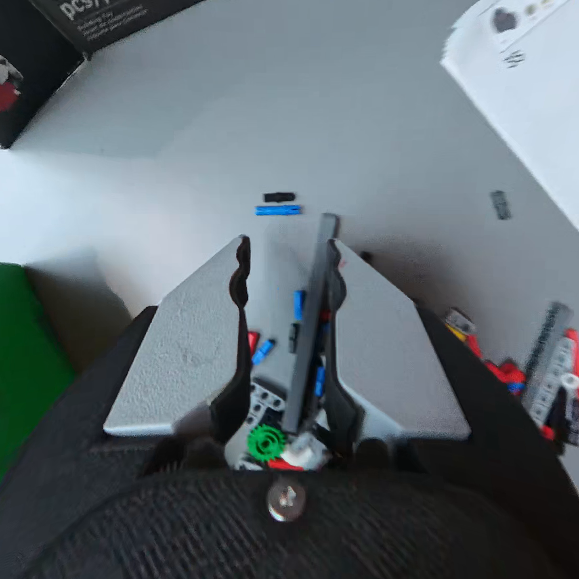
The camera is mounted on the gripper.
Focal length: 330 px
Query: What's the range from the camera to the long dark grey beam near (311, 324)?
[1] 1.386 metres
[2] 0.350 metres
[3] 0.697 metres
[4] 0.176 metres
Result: 4
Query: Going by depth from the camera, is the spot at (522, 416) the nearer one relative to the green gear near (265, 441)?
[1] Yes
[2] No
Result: 1
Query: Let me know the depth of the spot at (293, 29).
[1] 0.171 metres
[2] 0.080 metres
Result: 1
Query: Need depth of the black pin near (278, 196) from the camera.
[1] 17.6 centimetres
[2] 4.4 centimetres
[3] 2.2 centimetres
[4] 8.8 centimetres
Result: 1
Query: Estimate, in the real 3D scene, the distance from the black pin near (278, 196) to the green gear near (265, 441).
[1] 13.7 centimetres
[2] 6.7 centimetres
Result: 1
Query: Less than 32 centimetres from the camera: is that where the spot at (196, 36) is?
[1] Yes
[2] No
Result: 1
